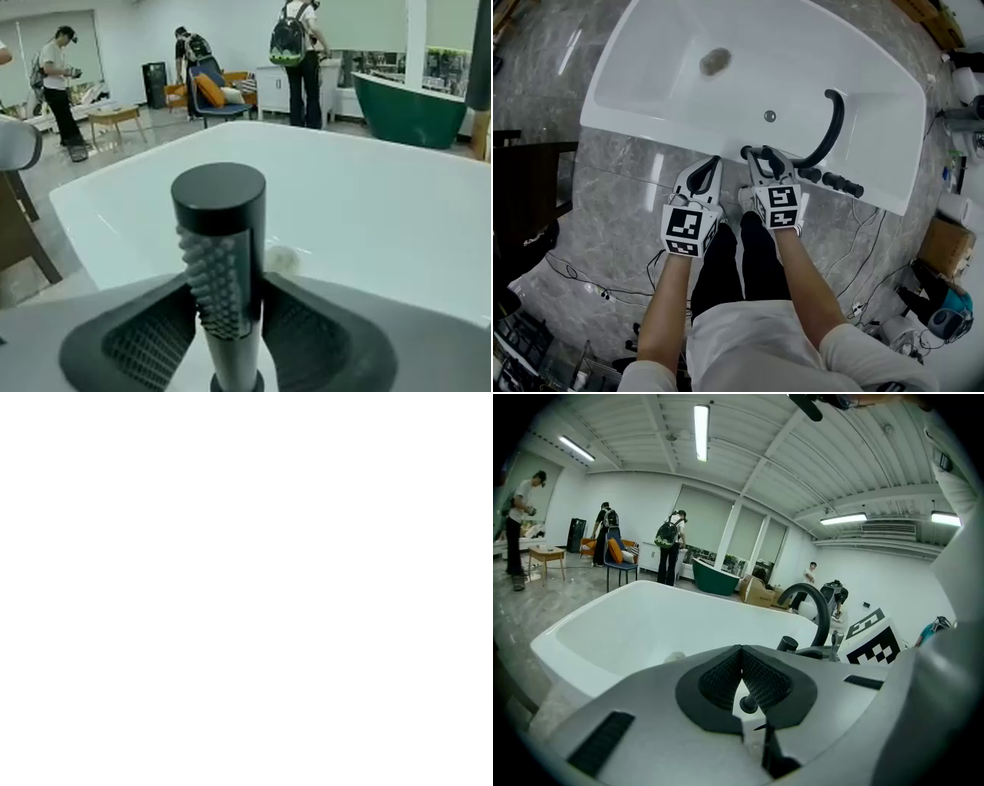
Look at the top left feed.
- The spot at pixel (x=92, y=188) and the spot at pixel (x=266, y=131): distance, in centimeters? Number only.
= 58.8
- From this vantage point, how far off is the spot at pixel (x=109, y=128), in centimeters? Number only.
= 334.0
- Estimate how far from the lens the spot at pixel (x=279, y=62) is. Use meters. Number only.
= 1.740
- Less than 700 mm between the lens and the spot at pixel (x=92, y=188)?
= yes
